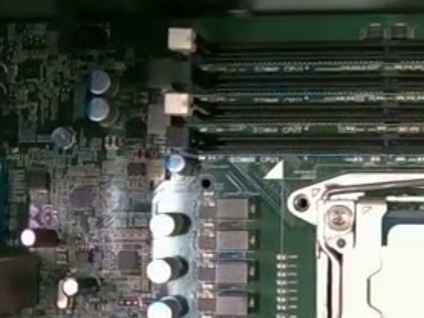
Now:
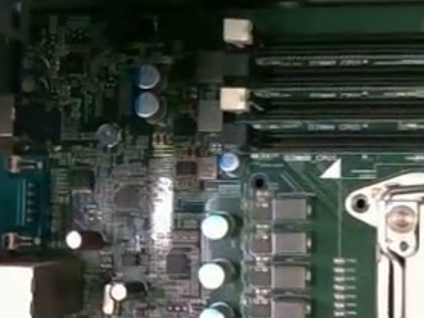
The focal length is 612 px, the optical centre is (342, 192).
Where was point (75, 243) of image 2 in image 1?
[29, 241]
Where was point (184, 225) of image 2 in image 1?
[135, 223]
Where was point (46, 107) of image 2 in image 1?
[3, 111]
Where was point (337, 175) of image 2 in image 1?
[280, 175]
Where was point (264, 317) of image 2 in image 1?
[209, 310]
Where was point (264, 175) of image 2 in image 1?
[210, 175]
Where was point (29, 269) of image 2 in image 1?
out of view
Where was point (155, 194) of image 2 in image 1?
[107, 194]
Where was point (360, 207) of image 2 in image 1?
[302, 206]
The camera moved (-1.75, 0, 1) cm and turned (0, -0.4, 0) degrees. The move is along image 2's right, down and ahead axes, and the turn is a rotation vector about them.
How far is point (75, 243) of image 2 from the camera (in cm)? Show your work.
Match in image 1: (29, 241)
Lens distortion: small
Without the rotation = (29, 241) rotated by (0, 0.4, 0) degrees = (34, 241)
Disparity in x = 34 - 75 = -41 px
Pixels from centre = 34 - 342 = -308 px
Depth = (focal length * move right - pixels from centre * move ahead) / disparity = (612 * (-1.75) - (-308) * 1) / (-41) = (-1071 - (-308)) / (-41) = -763 / (-41) = 18.6 cm
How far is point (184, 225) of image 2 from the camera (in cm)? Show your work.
Match in image 1: (135, 223)
Lens distortion: small
Without the rotation = (135, 223) rotated by (0, 0.4, 0) degrees = (140, 223)
Disparity in x = 140 - 184 = -44 px
Pixels from centre = 140 - 342 = -202 px
Depth = (focal length * move right - pixels from centre * move ahead) / disparity = (612 * (-1.75) - (-202) * 1) / (-44) = (-1071 - (-202)) / (-44) = -869 / (-44) = 19.8 cm
